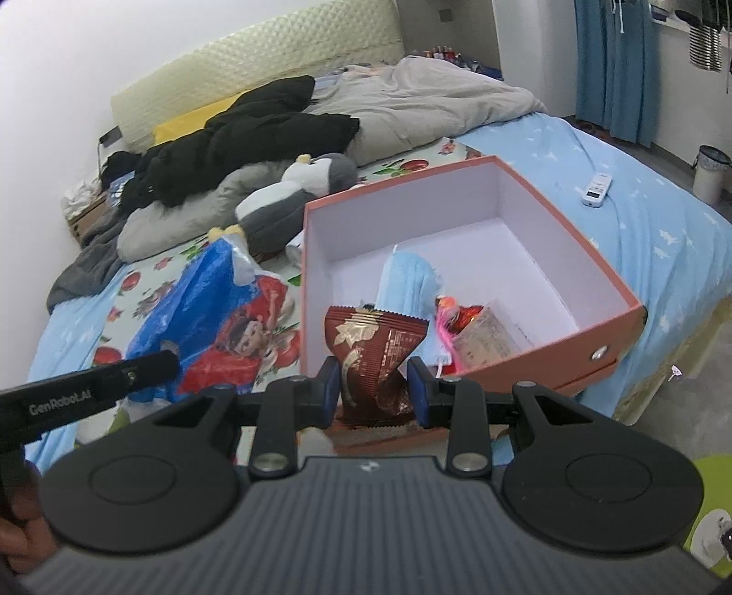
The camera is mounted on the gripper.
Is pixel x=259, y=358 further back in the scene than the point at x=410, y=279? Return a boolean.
False

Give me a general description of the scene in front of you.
A bed in a bedroom is covered with light blue and strawberry-patterned fabric, with dark and grey bedding and clothes piled towards the back. An open box with a few items inside sits on it, near a plush toy and a blue and red bag. Blue curtains hang in the background.

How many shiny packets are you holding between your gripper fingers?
I am holding one shiny packet.

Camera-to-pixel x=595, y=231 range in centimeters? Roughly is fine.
48

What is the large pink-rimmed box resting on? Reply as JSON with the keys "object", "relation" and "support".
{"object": "pink-rimmed box", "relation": "on", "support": "bed"}

